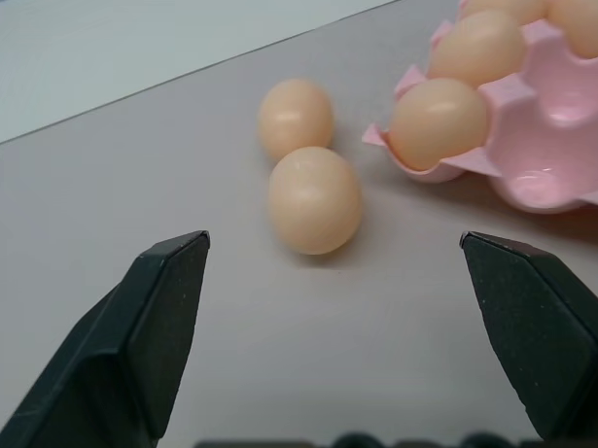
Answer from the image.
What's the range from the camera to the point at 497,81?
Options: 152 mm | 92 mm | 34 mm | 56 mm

152 mm

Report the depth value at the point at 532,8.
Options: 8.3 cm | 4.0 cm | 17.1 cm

17.1 cm

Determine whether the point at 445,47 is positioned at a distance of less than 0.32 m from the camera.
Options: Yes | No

Yes

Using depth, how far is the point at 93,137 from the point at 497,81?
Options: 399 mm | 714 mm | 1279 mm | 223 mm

223 mm

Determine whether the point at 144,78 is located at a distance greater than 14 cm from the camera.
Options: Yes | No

Yes

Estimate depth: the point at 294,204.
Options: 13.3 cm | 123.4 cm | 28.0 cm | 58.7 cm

13.3 cm

